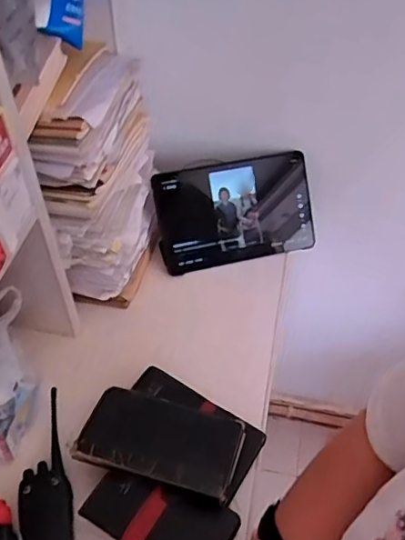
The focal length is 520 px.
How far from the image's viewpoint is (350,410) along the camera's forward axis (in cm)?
133.3

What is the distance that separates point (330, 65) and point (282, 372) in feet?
2.721

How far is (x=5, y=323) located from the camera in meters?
0.615

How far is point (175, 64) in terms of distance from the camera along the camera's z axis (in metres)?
0.771

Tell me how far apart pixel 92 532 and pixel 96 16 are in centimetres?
60.7

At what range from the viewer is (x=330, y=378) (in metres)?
1.268

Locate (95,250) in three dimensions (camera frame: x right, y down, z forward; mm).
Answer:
(-141, -26, 691)

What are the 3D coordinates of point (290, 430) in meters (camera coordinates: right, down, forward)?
(0.237, 0.430, 1.387)

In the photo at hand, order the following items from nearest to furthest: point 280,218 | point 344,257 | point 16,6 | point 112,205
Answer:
point 16,6 < point 112,205 < point 280,218 < point 344,257

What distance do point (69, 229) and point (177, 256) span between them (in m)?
0.201

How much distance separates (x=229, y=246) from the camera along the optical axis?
2.654 ft

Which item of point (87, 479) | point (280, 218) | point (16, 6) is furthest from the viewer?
point (280, 218)

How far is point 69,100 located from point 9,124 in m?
0.134

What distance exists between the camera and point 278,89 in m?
0.716

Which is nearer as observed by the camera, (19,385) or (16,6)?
(16,6)

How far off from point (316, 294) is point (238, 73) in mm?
543

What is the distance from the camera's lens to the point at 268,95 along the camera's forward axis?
0.741 metres

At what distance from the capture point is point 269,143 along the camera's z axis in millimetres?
857

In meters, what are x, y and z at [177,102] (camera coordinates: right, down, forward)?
(-0.040, -0.272, 0.847)

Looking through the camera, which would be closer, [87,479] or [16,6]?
[16,6]

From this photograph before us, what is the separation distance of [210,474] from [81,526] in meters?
0.146

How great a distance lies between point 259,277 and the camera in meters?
0.837

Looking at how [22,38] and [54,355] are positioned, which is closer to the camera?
[22,38]
